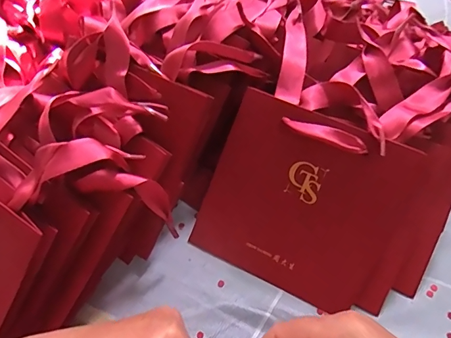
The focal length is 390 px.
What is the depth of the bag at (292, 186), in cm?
29.9
